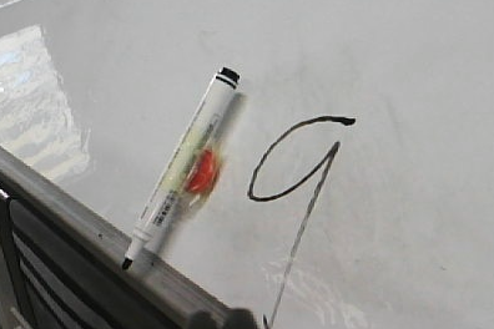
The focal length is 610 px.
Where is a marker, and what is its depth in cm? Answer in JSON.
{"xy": [217, 99], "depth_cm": 37.9}
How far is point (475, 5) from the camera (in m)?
0.295
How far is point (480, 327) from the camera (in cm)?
24.8
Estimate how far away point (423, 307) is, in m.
0.266
